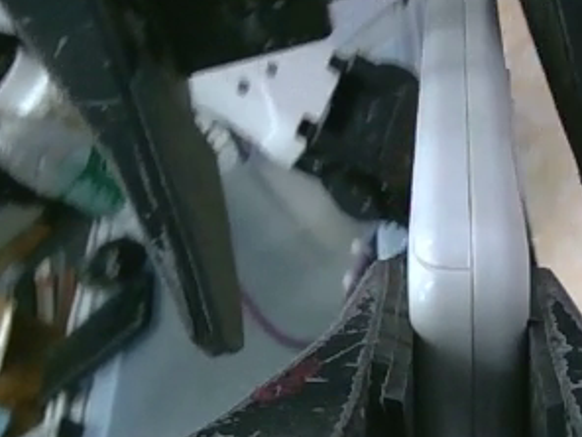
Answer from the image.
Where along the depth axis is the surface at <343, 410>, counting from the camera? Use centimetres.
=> 8.6
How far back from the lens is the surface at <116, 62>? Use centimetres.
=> 17.1
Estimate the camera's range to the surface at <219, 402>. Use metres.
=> 0.735
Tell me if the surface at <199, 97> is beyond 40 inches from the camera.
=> no
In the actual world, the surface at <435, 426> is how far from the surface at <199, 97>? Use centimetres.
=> 41.4
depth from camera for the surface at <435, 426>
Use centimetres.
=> 11.1
